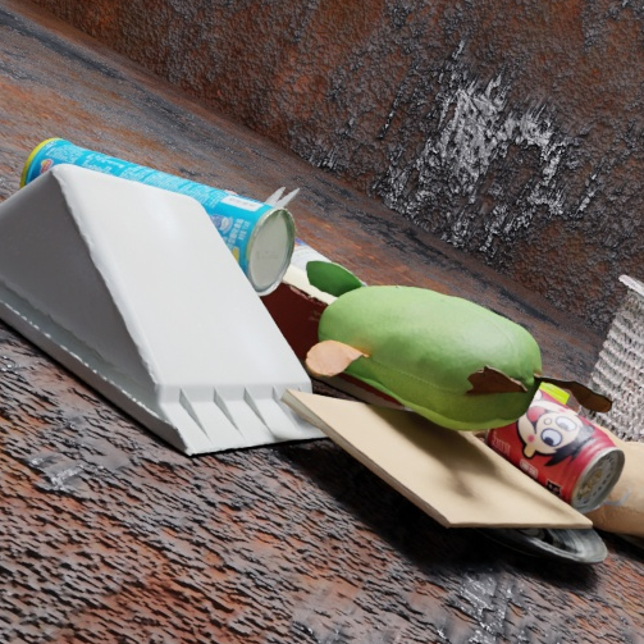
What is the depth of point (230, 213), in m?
0.879
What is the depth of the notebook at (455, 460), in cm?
80.2
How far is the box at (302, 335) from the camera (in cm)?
99.1
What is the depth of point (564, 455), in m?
0.876
